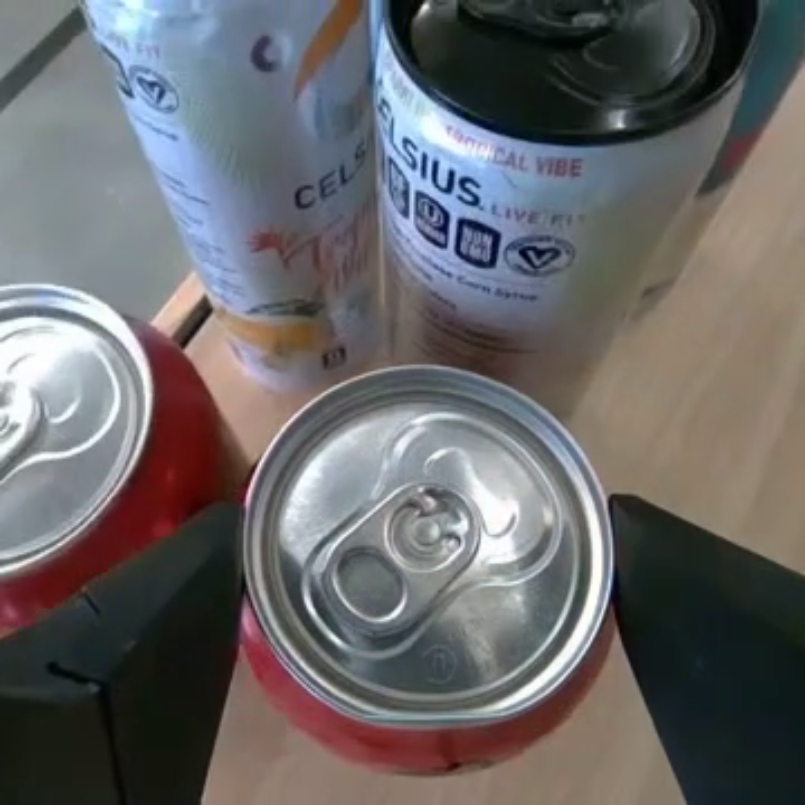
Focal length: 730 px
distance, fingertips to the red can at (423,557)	11 mm
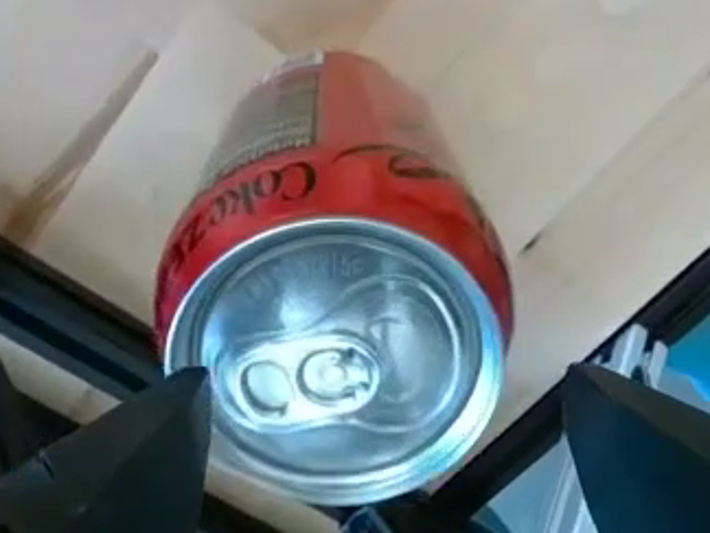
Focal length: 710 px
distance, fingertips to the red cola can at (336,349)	12 mm
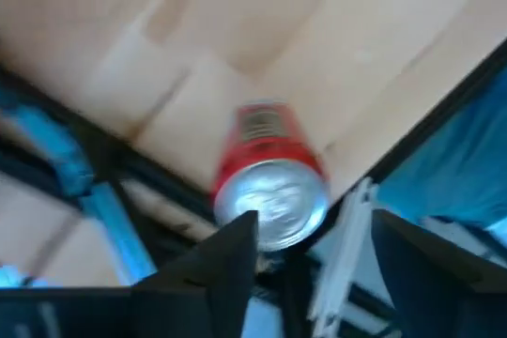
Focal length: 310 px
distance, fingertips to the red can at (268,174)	47 mm
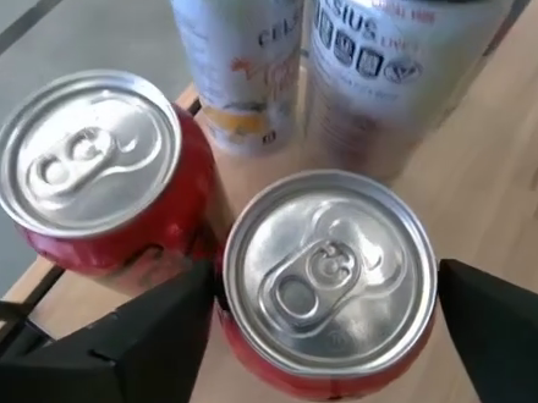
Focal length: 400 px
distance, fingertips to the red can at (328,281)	20 mm
